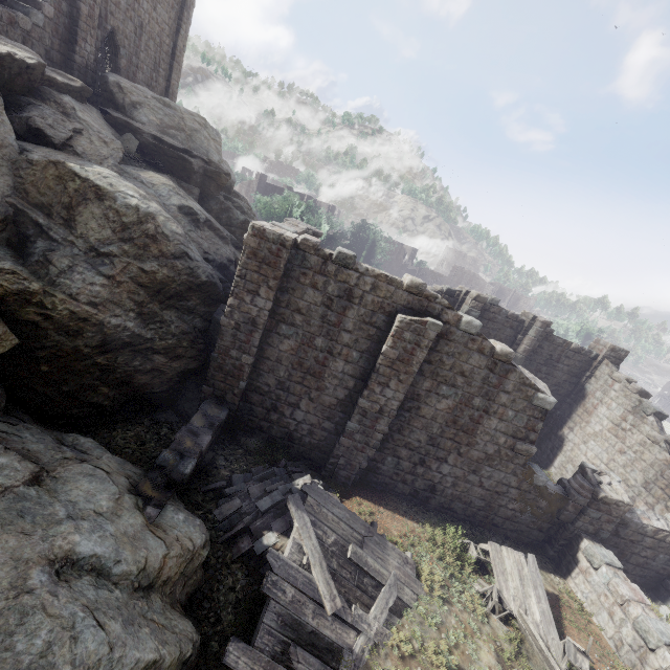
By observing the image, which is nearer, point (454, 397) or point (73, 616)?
point (73, 616)

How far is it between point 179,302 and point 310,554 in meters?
8.19

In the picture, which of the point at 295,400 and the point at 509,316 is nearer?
the point at 295,400

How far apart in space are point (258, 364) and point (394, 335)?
15.3ft

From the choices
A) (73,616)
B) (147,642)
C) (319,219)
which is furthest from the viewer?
(319,219)

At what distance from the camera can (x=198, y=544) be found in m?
7.14

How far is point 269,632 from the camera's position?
21.1 feet

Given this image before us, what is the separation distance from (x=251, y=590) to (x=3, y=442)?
247 inches

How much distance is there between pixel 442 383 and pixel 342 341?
363 cm

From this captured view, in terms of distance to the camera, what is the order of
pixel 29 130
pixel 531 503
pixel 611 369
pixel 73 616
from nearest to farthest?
pixel 73 616 < pixel 29 130 < pixel 531 503 < pixel 611 369

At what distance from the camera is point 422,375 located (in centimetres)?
1112

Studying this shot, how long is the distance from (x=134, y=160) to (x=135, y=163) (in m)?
0.70

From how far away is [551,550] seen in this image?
1290 centimetres

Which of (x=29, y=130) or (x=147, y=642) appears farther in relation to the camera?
(x=29, y=130)

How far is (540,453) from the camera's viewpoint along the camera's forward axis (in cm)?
2181

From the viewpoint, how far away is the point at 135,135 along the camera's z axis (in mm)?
15789

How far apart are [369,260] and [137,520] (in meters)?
54.8

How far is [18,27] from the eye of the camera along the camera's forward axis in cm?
1272

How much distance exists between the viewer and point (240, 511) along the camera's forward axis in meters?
9.20

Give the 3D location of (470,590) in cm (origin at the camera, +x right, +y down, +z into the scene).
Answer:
(404, 763, 998)

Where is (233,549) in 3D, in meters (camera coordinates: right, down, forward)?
(-2.51, 5.31, 8.31)

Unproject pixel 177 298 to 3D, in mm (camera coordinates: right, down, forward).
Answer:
(-5041, -1156, 10719)

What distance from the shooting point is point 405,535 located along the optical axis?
11031mm
